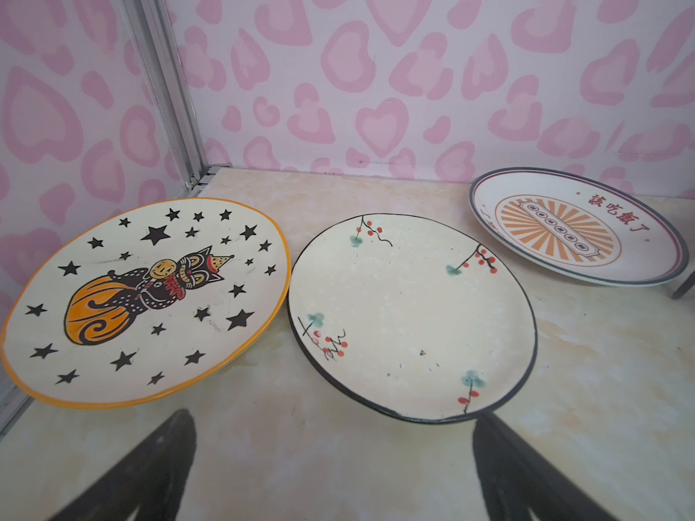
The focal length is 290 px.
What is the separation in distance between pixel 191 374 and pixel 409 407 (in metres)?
0.14

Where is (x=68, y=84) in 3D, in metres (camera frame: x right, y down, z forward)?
(-0.274, -0.162, 0.270)

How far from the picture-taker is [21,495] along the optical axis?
0.502 ft

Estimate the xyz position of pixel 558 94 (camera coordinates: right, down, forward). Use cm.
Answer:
(26.3, -19.4, 38.2)

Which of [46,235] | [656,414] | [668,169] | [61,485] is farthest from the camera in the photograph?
[668,169]

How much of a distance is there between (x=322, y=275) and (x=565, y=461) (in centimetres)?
20.1

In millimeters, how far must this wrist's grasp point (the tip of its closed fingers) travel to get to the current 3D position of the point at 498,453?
49

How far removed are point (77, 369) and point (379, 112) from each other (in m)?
0.41

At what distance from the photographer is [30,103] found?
9.40 inches

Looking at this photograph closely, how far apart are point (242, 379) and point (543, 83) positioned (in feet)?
1.50

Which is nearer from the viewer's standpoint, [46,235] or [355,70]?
[46,235]

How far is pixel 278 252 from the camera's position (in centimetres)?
27.3

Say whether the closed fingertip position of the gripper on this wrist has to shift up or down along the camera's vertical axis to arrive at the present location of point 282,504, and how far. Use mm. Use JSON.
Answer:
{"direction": "down", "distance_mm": 76}

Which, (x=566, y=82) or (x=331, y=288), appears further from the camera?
(x=566, y=82)

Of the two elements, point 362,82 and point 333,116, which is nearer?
point 362,82

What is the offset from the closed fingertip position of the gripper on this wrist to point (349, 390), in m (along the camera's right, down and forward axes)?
(0.007, 0.027, 0.093)

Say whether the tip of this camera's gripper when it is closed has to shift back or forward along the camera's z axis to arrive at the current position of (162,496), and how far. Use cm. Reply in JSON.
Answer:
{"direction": "back", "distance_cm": 1.8}

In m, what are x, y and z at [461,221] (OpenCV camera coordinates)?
(0.135, -0.043, 0.358)

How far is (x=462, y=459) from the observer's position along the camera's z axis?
0.18m

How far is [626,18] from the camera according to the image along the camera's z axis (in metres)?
0.34

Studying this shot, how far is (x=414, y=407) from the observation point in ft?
0.63

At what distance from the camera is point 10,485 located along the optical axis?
15.5 centimetres

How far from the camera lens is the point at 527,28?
344mm

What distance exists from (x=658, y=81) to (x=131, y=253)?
0.62 metres

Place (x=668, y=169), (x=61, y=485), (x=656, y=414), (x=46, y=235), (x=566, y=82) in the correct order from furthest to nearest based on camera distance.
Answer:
(x=668, y=169), (x=566, y=82), (x=46, y=235), (x=656, y=414), (x=61, y=485)

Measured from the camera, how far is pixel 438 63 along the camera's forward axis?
36.8cm

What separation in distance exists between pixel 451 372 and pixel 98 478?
0.23 meters
